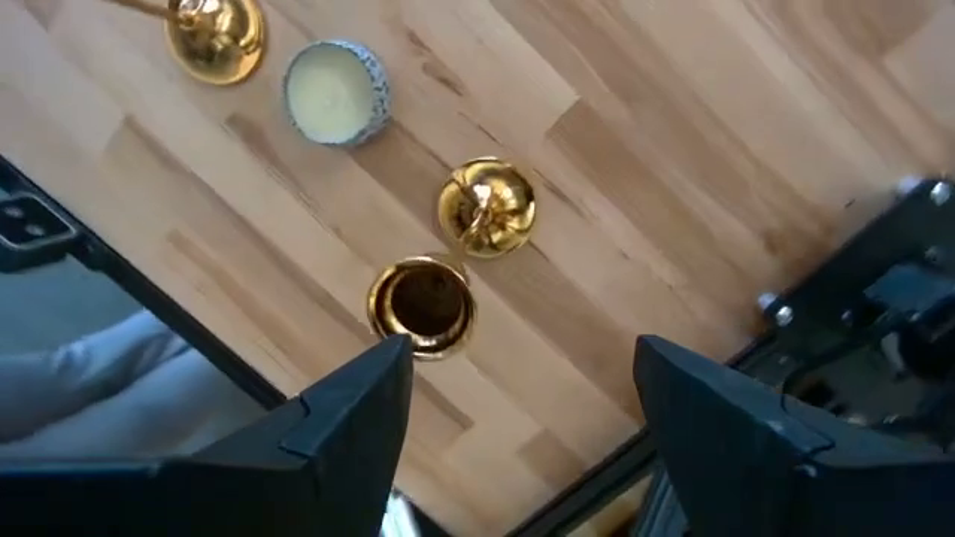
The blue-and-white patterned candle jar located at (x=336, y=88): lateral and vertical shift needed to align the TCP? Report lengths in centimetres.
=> left: 10.2, up: 5.6
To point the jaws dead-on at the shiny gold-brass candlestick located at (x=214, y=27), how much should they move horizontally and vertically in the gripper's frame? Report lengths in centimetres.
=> left: 18.5, up: 9.3
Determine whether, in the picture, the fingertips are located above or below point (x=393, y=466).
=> above
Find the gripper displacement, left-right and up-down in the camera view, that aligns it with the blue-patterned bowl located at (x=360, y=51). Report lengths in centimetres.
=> left: 8.6, up: 7.7
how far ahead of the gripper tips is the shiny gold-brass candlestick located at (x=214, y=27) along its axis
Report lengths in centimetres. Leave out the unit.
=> 24.5
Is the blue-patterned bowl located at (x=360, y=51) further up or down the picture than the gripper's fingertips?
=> up
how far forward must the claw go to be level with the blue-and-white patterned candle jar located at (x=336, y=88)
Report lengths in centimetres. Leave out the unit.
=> 21.5
